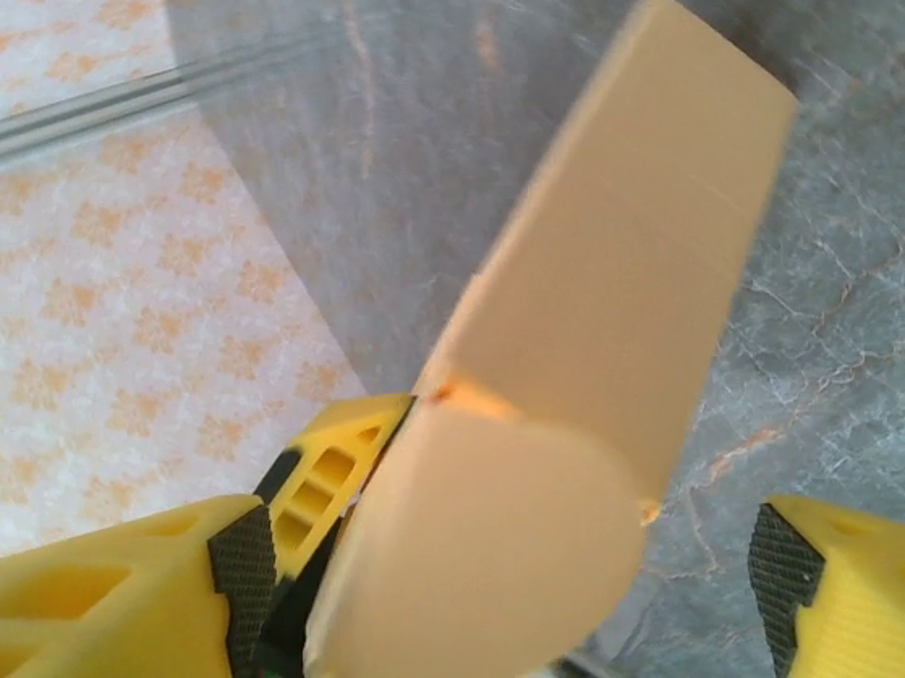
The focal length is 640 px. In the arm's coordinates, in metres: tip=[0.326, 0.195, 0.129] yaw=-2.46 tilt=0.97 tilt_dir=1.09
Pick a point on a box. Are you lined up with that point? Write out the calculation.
Box: at (502, 549)
Where the gripper would land, going straight down: (510, 522)
Gap right in the picture ≈ 0.001 m
Gap up in the picture ≈ -0.005 m
Picture right, in the arm's axes = (cos(yaw), sin(yaw)) = (cos(-2.46), sin(-2.46)) = (-0.777, -0.630)
Picture up, in the arm's axes = (-sin(yaw), cos(yaw)) = (0.630, -0.777)
Move = gap right * picture right + gap up * picture up = 0.001 * (-0.777, -0.630) + (-0.005) * (0.630, -0.777) = (-0.004, 0.003) m
Target = tip + move = (0.326, 0.195) + (-0.004, 0.003) = (0.322, 0.198) m
Distance to move = sqrt((-0.004)^2 + 0.003^2) = 0.005 m
Lined up (within 0.02 m)? 0.005 < 0.02, so yes
